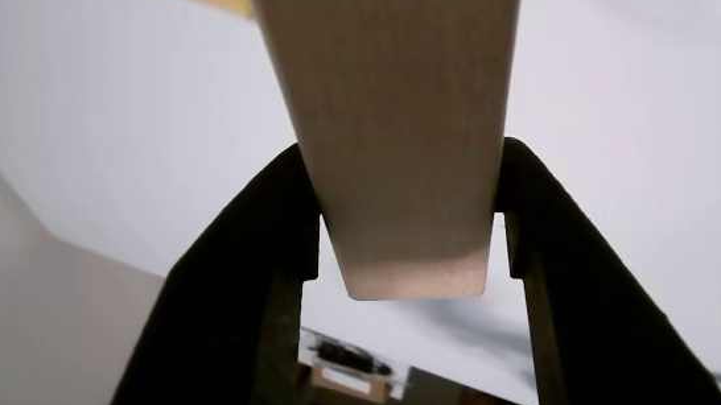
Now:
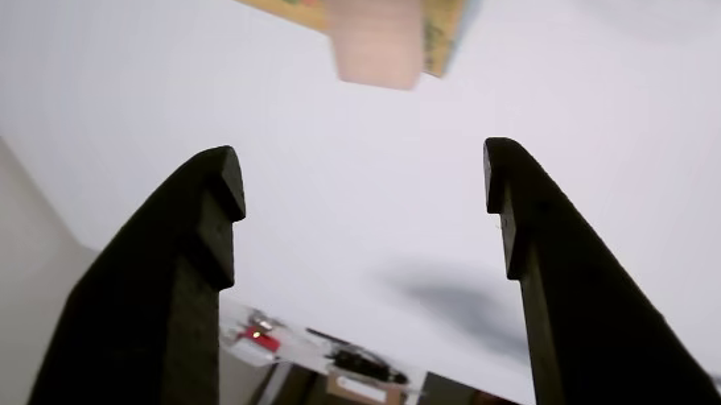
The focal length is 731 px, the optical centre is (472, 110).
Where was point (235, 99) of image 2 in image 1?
[185, 78]
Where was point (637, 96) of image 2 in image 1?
[566, 69]
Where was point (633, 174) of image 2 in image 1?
[569, 151]
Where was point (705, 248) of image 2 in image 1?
[651, 230]
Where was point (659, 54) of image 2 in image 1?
[586, 24]
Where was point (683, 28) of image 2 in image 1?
out of view
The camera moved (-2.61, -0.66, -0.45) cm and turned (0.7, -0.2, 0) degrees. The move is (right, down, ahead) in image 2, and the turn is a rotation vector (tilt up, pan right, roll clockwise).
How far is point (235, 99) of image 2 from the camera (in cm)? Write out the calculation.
Match in image 1: (185, 78)
Lens distortion: too large to triangulate
Depth ~ 35.0 cm
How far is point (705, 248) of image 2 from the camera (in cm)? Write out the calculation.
Match in image 1: (651, 230)
Lens distortion: too large to triangulate
Depth ~ 30.2 cm
